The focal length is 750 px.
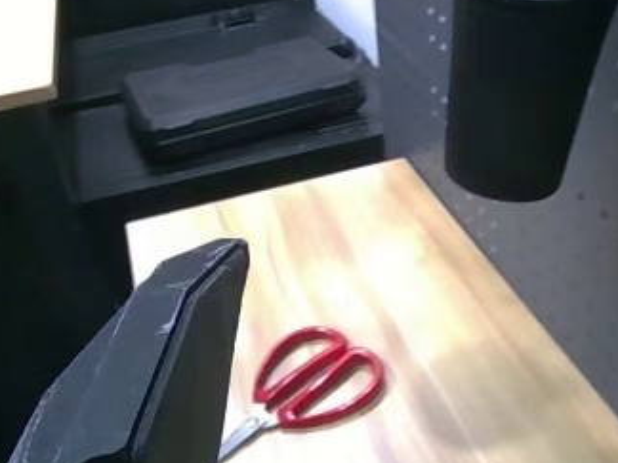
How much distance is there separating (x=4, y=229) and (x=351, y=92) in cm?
50.9

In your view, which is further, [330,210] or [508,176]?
[330,210]

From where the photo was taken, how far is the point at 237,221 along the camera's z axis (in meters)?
0.742

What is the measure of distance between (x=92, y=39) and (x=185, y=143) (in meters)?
0.740

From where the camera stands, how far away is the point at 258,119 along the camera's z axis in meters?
1.095

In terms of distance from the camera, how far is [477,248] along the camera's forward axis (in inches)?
25.94

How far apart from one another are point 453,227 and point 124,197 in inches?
19.57

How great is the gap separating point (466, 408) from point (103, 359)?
44.6 cm

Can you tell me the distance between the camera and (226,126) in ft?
3.545

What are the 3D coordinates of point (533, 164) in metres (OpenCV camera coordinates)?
(0.102, -0.030, 0.337)

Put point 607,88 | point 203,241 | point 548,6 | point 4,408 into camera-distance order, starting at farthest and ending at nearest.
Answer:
point 4,408, point 203,241, point 607,88, point 548,6

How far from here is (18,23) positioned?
3.207 ft

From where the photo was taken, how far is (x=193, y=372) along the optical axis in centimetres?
10.0

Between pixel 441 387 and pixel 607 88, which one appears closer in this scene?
pixel 607 88

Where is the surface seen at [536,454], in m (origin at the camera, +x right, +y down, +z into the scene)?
(0.144, 0.142, 0.466)

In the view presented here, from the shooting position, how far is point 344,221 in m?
0.721

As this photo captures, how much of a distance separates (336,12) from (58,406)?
1561mm

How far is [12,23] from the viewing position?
3.215ft

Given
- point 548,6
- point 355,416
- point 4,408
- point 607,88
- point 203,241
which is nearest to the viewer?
point 548,6

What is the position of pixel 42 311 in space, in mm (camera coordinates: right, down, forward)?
(-344, 105, 1039)

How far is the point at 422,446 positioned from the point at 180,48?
1.227 metres

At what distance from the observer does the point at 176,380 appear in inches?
3.67

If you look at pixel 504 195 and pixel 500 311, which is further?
pixel 500 311
